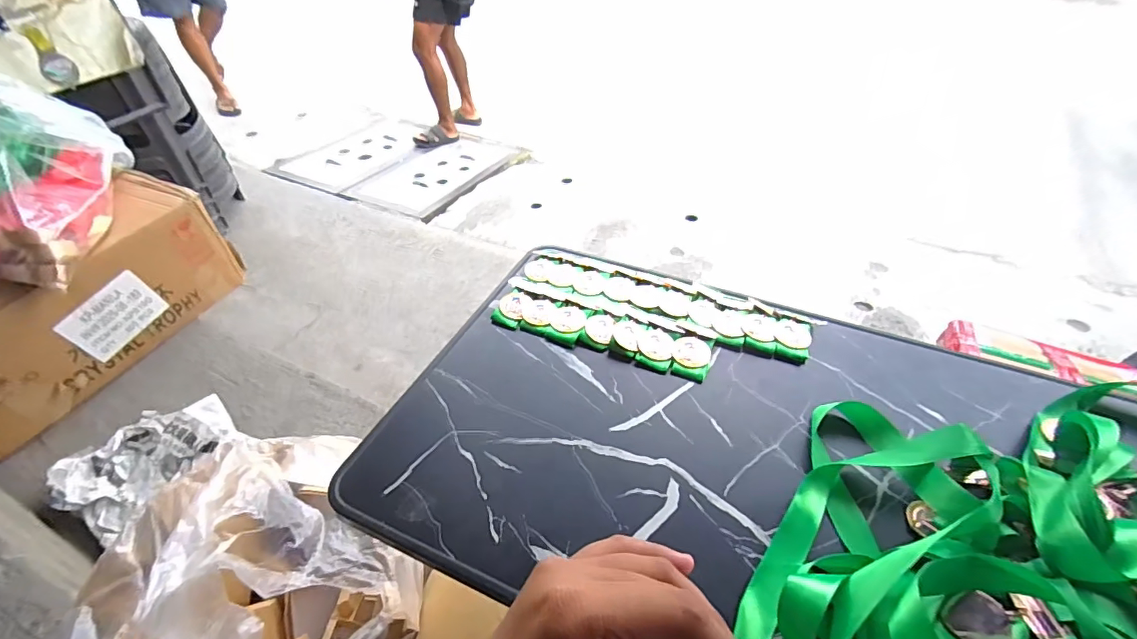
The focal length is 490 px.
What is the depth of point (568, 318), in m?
0.526
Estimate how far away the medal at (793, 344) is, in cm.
51.7
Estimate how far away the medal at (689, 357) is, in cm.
49.7
